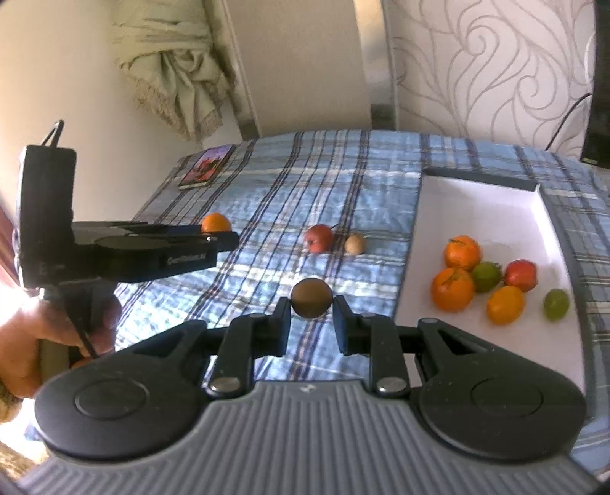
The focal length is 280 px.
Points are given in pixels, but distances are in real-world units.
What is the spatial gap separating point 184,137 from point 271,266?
1.571 feet

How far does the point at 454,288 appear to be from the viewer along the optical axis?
0.206m

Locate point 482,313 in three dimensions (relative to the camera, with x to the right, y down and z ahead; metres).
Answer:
(0.153, 0.071, 0.211)

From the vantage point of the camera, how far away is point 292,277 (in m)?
0.296

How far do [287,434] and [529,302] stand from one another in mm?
269

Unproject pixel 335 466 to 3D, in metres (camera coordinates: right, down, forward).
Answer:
(0.004, 0.038, 0.034)

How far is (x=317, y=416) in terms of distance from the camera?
0.047m

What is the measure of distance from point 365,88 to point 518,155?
33.1 cm

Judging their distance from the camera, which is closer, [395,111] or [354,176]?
[354,176]

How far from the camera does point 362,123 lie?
57.7 cm

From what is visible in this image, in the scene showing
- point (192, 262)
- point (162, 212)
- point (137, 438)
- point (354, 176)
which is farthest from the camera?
point (162, 212)

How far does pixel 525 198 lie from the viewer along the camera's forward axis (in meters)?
0.290

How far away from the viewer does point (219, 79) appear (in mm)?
558

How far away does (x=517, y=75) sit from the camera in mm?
406

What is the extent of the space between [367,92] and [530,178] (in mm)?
359

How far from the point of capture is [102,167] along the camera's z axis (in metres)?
0.481

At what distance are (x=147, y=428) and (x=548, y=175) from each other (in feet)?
1.770

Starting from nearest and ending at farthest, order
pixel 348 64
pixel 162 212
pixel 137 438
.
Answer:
1. pixel 137 438
2. pixel 162 212
3. pixel 348 64

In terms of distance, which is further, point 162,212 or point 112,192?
point 112,192

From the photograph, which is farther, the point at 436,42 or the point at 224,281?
the point at 436,42

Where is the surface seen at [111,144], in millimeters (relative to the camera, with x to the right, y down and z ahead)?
(-432, -195, 488)

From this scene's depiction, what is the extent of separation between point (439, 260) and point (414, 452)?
10.31 inches

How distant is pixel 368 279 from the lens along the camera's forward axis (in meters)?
0.275
